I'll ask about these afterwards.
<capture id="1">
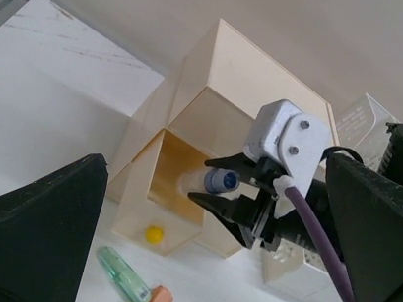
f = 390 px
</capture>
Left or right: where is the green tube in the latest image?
left
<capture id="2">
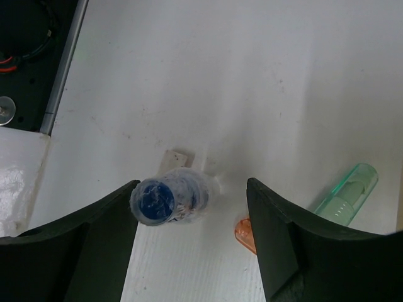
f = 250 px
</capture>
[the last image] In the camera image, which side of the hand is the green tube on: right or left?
right
